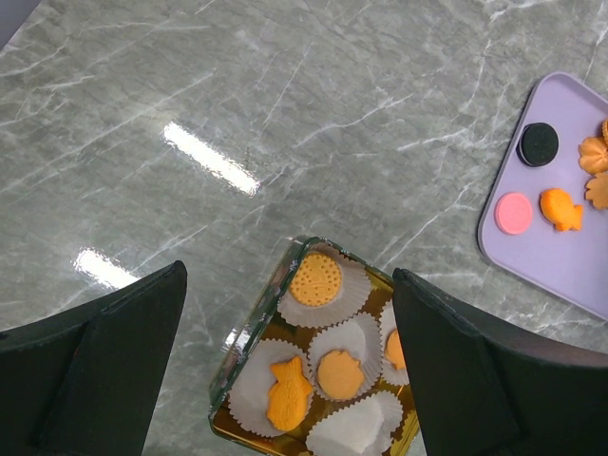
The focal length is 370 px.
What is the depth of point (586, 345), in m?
0.431
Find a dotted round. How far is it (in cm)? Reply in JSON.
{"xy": [314, 277], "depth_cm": 32.9}
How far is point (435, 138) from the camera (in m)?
0.373
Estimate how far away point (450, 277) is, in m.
0.383
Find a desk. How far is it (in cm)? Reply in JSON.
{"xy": [211, 158], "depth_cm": 32.0}
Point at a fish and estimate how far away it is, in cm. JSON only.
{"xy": [287, 392], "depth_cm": 31.8}
